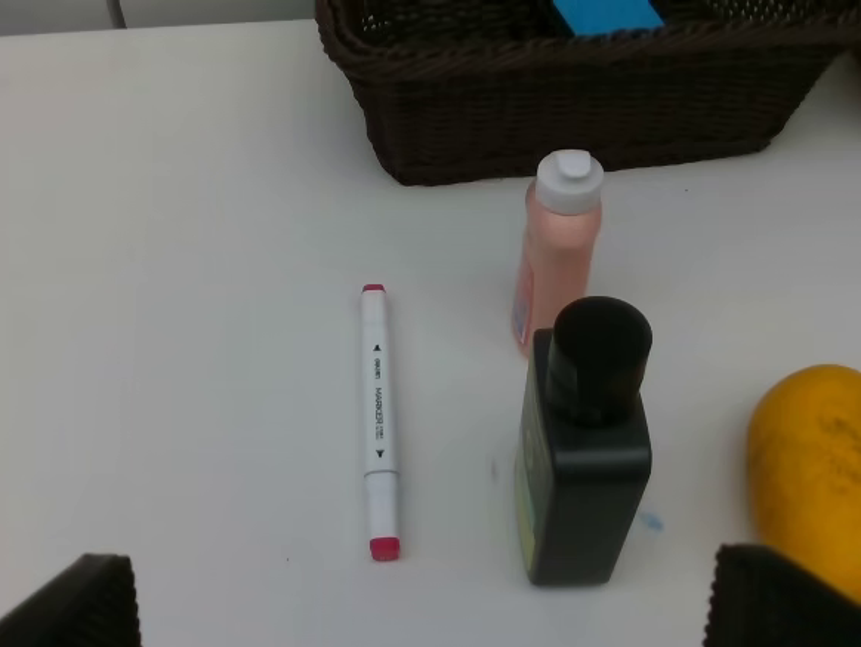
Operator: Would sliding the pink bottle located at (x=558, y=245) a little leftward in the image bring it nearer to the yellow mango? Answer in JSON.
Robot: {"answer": "no"}
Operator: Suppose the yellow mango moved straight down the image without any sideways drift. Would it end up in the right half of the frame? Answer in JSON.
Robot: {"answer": "yes"}
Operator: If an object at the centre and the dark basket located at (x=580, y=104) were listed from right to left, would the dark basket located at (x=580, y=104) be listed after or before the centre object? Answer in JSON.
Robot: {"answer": "before"}
